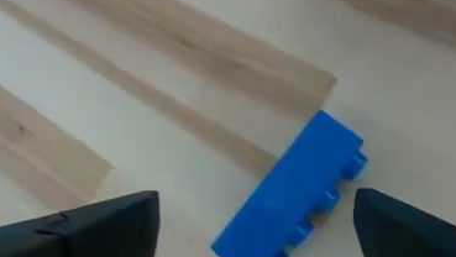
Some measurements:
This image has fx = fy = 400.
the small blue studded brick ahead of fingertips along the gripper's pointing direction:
3.2 cm
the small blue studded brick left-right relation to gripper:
right
